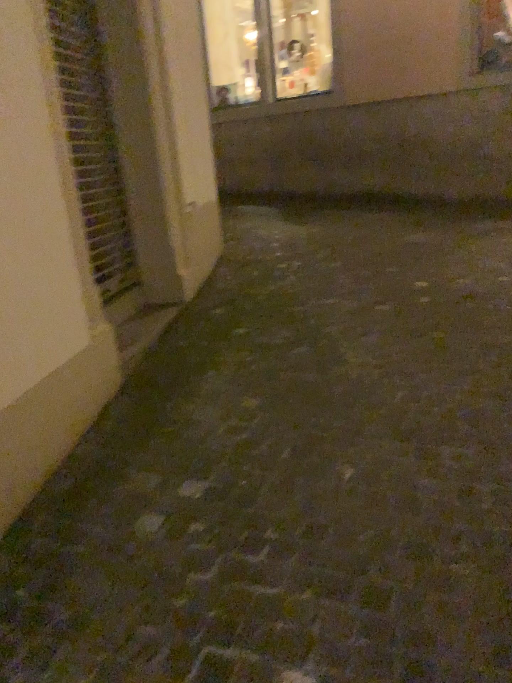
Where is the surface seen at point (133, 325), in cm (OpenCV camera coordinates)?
(-75, -5, 352)

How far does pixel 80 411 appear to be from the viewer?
249 centimetres

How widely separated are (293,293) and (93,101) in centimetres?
178

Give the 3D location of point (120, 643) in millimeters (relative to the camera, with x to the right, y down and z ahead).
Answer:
(-350, 801, 1481)

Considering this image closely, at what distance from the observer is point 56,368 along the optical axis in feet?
7.59

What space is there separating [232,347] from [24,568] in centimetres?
170

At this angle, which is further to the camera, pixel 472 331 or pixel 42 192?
pixel 472 331

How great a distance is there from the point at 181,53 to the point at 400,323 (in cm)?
248

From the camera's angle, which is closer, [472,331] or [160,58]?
[472,331]

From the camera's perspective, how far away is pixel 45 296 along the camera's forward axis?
225 cm

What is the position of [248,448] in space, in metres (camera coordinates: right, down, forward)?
(-0.03, 0.45, 2.27)

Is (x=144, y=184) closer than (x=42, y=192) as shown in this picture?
No

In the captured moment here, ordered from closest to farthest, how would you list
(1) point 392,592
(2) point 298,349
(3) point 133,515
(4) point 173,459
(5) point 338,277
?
(1) point 392,592
(3) point 133,515
(4) point 173,459
(2) point 298,349
(5) point 338,277

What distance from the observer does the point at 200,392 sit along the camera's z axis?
8.94 ft

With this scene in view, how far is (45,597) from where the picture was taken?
1635 millimetres

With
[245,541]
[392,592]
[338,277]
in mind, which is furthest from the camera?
[338,277]

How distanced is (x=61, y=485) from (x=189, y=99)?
10.3ft

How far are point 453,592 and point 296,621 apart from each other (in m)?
0.44

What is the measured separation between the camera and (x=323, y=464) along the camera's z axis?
2.14 m

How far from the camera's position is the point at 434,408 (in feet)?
8.04

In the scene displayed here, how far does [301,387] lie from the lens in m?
2.71

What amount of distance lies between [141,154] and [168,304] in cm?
99

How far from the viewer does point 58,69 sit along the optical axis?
327 centimetres
